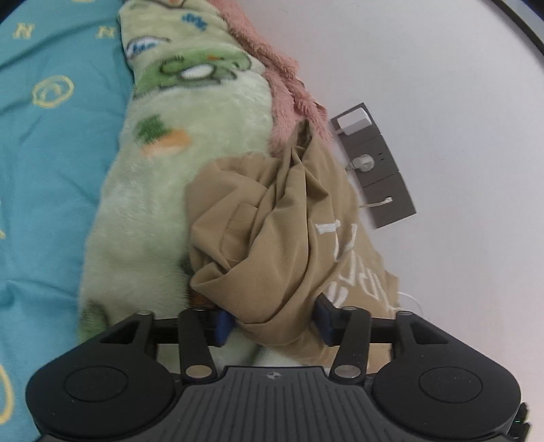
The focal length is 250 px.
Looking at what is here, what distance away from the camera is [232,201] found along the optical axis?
0.446 ft

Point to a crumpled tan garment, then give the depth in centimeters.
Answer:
(272,231), 12.6 centimeters

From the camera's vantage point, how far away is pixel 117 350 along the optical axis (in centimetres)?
6.0

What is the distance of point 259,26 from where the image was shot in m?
0.601

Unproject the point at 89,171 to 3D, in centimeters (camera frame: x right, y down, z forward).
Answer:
(-20.8, -7.3, 22.0)

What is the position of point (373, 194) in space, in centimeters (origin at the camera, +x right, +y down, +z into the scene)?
(18.9, -8.2, 45.6)

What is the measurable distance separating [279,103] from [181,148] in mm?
166

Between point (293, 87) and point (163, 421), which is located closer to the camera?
point (163, 421)

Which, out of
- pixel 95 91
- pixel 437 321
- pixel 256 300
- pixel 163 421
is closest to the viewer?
pixel 163 421

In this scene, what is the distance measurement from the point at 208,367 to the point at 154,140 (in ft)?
0.578

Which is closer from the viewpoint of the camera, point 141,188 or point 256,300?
point 256,300

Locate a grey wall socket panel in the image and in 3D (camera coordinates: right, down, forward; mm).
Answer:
(377,168), at (197, -132, 448)

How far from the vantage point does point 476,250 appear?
348 millimetres

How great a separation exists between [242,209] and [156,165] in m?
0.082

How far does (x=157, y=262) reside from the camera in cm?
14.2

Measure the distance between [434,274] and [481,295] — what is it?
0.110m

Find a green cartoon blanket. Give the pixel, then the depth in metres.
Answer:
(177, 143), 0.171 metres

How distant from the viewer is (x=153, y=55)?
0.268m

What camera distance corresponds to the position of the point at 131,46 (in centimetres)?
27.7

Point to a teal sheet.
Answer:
(44, 153)

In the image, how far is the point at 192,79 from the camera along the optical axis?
0.748ft
